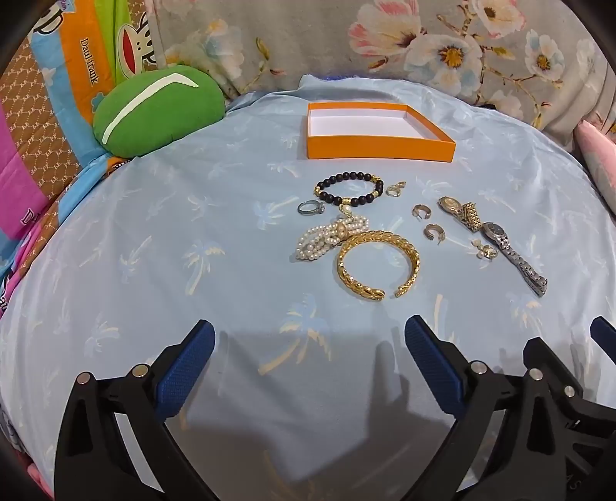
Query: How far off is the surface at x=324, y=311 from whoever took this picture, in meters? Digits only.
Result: 0.142
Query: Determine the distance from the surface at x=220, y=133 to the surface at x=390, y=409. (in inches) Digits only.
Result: 19.2
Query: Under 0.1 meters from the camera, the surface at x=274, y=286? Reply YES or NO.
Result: NO
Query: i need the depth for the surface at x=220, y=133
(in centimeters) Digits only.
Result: 40.2
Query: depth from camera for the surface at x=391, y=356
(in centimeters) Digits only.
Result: 11.8
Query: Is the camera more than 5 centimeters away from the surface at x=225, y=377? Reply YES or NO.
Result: YES
